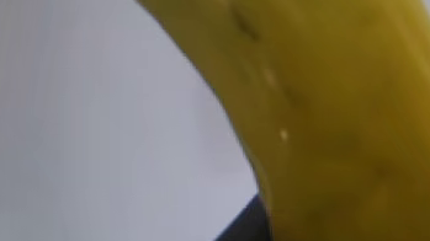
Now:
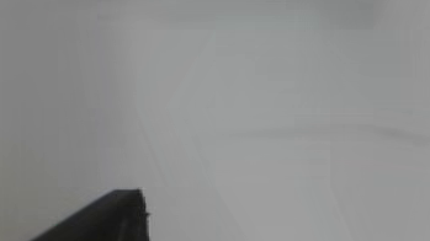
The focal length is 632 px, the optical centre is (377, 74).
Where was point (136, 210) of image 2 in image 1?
on the gripper
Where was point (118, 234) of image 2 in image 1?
on the gripper
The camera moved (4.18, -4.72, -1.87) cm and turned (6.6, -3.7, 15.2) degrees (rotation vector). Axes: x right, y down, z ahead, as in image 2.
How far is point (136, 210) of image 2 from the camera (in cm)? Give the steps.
Same point in image 1: it moves with the camera, so can't triangulate
Depth by eye ≈ 11.4 cm
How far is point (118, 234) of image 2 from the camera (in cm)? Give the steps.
Same point in image 1: it moves with the camera, so can't triangulate
Depth by eye ≈ 10.7 cm
